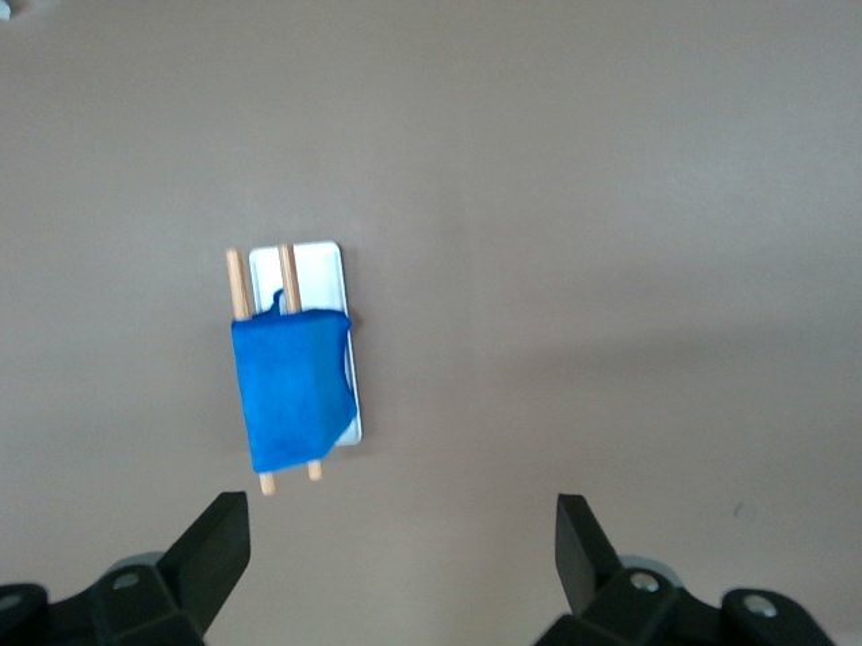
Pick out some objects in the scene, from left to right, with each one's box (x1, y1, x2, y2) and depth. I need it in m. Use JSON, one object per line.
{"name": "wooden stick", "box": [226, 248, 276, 495], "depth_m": 0.490}
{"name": "blue cloth", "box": [232, 306, 357, 474], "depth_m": 0.514}
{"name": "white plastic tray", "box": [249, 241, 362, 445], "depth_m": 0.603}
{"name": "wooden stick", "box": [279, 244, 322, 482], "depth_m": 0.509}

